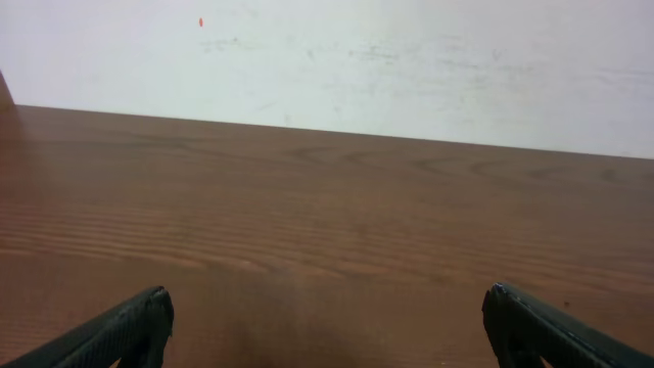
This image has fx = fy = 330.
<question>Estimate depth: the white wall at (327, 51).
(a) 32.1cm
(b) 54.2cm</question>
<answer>(b) 54.2cm</answer>
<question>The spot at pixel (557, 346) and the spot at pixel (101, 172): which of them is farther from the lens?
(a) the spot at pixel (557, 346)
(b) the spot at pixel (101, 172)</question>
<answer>(b) the spot at pixel (101, 172)</answer>
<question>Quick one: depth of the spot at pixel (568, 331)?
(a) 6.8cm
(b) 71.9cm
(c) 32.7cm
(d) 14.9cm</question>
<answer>(a) 6.8cm</answer>
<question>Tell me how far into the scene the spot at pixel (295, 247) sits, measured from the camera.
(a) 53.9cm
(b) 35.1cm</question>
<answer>(b) 35.1cm</answer>
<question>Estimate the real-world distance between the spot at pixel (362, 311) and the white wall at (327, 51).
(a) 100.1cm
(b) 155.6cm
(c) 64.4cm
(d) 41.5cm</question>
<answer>(d) 41.5cm</answer>
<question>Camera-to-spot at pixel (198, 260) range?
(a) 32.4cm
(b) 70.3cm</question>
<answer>(a) 32.4cm</answer>
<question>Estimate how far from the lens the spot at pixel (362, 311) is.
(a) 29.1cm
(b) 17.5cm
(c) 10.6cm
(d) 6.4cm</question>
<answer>(a) 29.1cm</answer>
